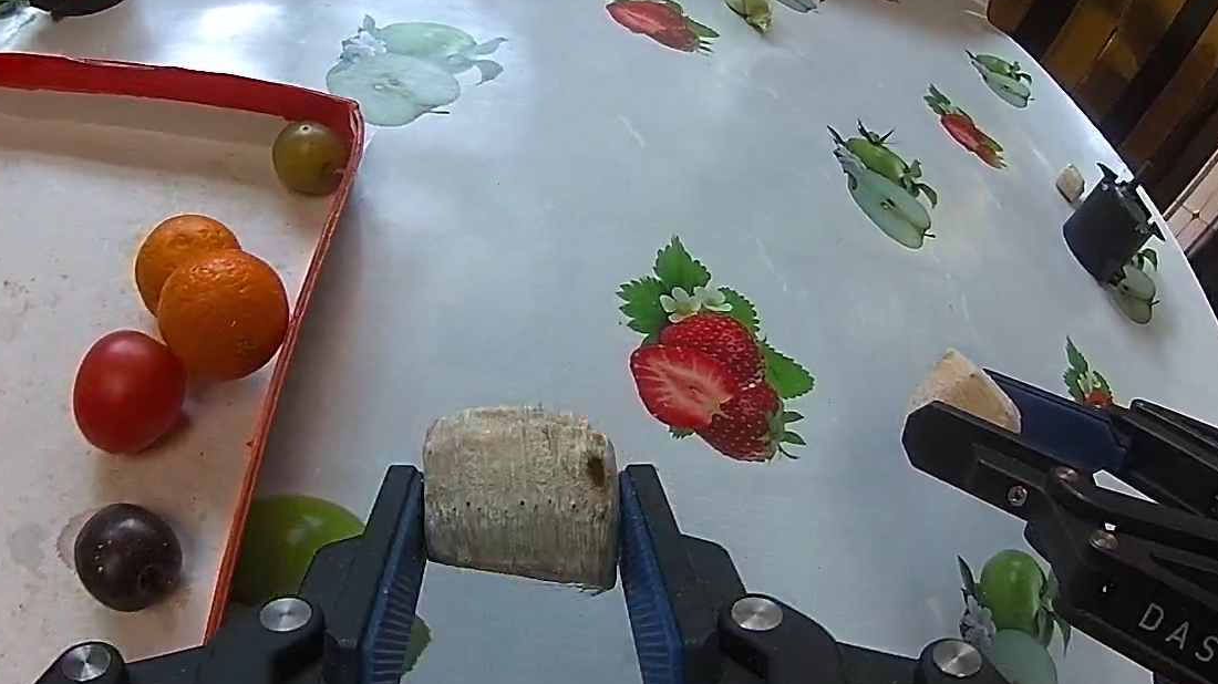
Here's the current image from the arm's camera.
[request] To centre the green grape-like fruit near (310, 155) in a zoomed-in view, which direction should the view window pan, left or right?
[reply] left
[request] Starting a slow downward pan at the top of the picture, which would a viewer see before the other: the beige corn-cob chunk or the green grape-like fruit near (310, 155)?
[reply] the green grape-like fruit
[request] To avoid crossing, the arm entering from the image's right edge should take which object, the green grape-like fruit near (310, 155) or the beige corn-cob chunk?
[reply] the beige corn-cob chunk
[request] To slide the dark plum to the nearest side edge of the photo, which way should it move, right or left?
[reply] left
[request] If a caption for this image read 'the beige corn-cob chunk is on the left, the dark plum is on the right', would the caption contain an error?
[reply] yes
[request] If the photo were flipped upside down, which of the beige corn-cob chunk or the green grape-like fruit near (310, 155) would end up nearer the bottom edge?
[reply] the green grape-like fruit
